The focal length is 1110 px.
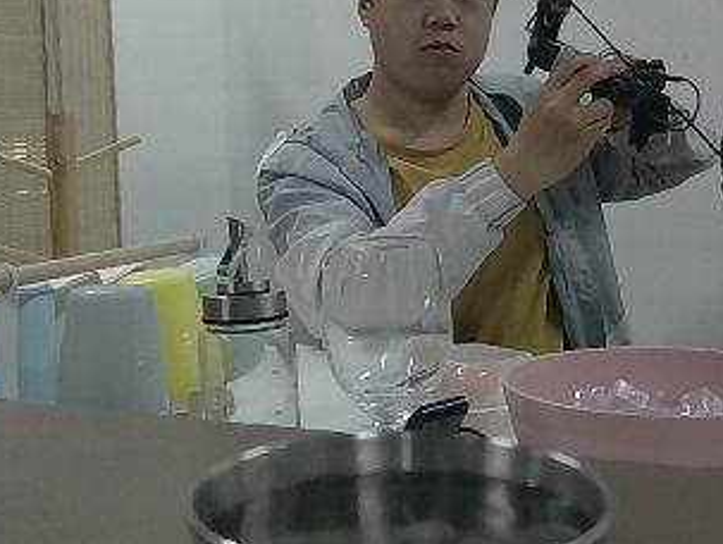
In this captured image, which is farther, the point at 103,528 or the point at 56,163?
the point at 56,163

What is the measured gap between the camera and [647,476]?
497mm

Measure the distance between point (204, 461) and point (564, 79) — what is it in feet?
2.517

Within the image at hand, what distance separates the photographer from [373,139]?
4.624ft

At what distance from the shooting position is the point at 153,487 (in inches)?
19.85

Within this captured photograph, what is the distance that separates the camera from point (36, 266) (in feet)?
2.534

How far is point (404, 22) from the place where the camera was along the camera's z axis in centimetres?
135.0

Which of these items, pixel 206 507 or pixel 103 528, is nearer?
pixel 206 507

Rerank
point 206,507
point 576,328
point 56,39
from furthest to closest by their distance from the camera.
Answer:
1. point 56,39
2. point 576,328
3. point 206,507

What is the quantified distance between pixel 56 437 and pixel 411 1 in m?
0.887

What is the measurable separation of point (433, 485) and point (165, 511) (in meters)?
0.282

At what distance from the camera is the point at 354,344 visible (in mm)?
639

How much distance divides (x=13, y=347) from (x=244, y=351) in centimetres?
18.3

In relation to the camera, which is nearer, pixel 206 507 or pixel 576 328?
pixel 206 507

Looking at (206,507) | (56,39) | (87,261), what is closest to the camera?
(206,507)

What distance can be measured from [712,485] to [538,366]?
11.71 inches

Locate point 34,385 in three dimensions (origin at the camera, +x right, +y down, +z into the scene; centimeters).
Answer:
(-22.2, 7.7, 76.2)

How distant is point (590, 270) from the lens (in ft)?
4.614

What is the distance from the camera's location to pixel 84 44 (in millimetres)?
2134

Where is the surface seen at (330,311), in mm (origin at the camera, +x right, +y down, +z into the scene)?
(-18, 23, 650)

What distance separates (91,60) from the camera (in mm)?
2167

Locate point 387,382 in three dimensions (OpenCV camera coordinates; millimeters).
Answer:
(15, 63, 644)

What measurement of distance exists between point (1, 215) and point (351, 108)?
77.7cm
